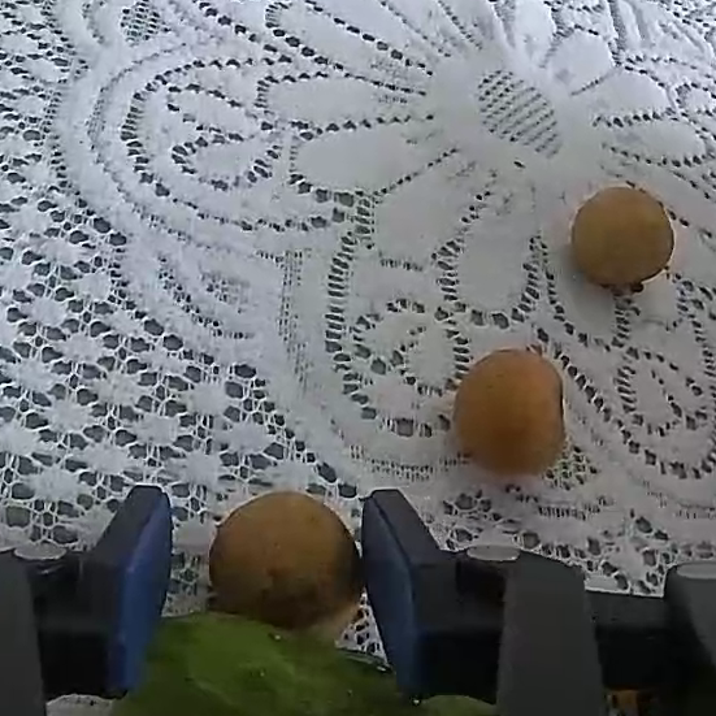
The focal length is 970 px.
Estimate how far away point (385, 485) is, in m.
0.19
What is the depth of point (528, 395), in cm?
18.9
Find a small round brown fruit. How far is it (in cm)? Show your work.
Position in the image: (506, 411)
Edge pixels: (509, 348), (509, 476)
Size in pixels = 476 - 348 = 128 px
True size: about 2.6 cm
Depth = focal length * true size / size in pixels = 970 * 2.6 / 128 = 19.7 cm
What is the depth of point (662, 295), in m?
0.25
